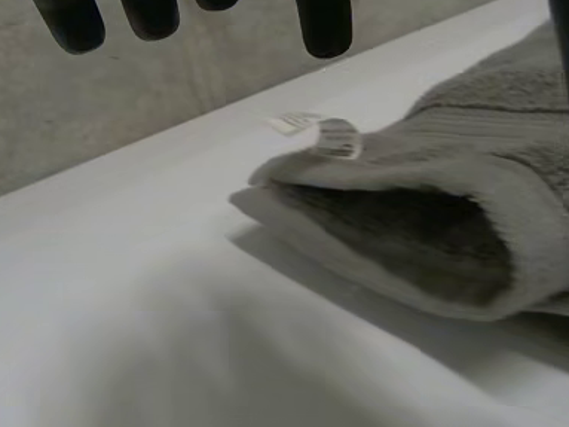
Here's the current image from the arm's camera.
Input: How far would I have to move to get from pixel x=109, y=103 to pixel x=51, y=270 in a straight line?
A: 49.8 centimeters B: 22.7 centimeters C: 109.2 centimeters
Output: B
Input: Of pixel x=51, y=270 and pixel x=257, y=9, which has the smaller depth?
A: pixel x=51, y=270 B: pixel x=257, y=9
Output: A
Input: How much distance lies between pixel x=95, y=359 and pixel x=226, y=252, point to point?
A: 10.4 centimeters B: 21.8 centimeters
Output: A
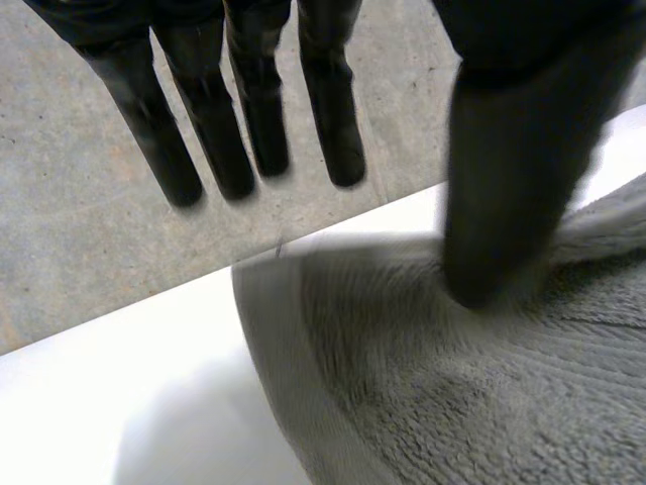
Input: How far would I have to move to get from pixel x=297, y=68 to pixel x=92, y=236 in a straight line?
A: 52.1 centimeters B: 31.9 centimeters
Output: B
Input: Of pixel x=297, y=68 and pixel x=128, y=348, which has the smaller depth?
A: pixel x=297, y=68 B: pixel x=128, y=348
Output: B
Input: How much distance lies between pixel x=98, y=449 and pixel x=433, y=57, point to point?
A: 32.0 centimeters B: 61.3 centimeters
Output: B
